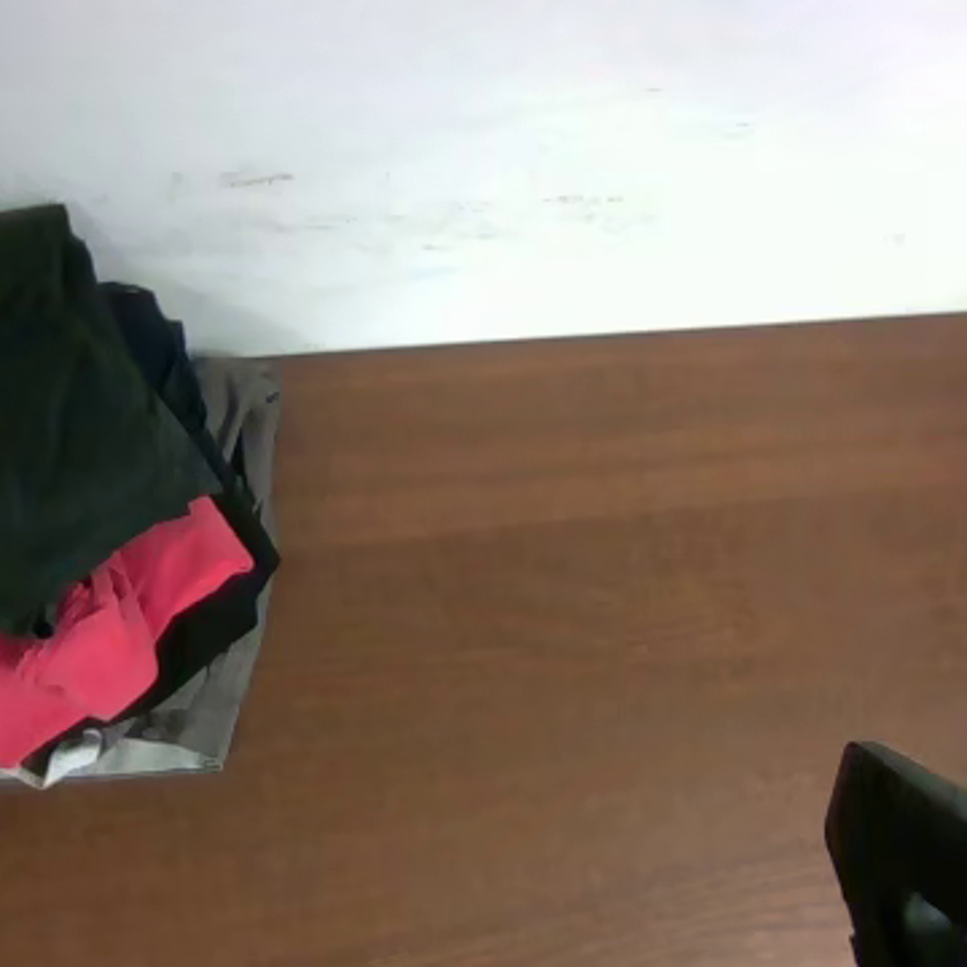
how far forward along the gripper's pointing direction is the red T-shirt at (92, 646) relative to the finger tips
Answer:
About 25.1 centimeters.
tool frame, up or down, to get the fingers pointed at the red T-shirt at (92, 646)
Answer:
Down.
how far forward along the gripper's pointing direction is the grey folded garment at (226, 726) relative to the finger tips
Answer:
About 31.4 centimeters.
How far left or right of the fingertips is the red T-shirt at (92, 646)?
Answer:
Left 14.5 centimeters.
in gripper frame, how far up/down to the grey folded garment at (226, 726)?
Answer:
Down 27.0 centimeters.
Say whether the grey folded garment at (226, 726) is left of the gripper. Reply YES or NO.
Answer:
YES.
